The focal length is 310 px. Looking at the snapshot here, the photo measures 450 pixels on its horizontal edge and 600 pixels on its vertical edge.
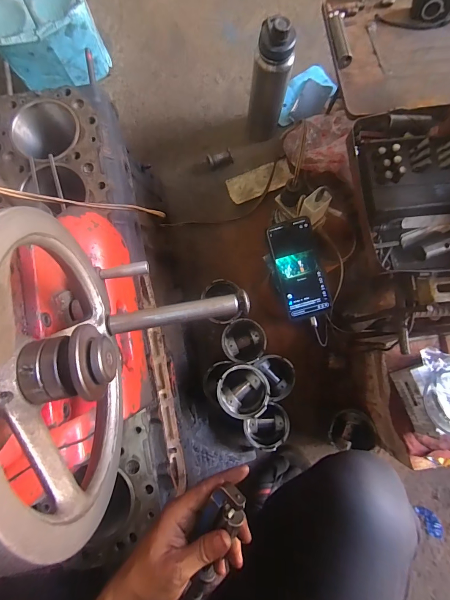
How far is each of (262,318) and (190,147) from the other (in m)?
0.476

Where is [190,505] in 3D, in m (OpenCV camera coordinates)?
(-0.034, 0.205, 0.310)

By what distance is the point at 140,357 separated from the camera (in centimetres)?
40.1

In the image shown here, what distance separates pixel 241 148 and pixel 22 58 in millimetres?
522

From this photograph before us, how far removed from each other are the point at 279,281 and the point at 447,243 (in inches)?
9.53

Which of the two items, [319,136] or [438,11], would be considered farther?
[319,136]

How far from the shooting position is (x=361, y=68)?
435 mm

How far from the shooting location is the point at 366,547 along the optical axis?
32.4 cm

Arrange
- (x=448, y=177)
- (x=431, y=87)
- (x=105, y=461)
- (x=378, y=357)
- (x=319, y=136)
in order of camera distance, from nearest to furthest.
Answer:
(x=105, y=461), (x=448, y=177), (x=431, y=87), (x=378, y=357), (x=319, y=136)

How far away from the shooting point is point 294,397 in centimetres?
72.6

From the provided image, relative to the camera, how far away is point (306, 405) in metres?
0.727

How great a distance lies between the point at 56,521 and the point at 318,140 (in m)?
0.773

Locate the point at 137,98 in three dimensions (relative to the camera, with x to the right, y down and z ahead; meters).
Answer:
(-0.229, -0.529, 0.818)

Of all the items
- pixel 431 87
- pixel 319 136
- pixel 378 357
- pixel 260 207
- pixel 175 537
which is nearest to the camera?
pixel 175 537

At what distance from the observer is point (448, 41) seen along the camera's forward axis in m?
0.449

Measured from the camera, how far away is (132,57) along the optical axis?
2.729 feet

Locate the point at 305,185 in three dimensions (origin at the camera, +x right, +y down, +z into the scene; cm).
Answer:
(18.7, -26.6, 72.2)

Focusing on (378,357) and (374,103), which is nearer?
(374,103)

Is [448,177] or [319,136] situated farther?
[319,136]

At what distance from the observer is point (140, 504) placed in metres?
0.403

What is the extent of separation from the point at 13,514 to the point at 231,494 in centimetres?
23.6

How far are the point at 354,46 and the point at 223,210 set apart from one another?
40.8 cm

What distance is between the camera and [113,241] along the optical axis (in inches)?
15.11
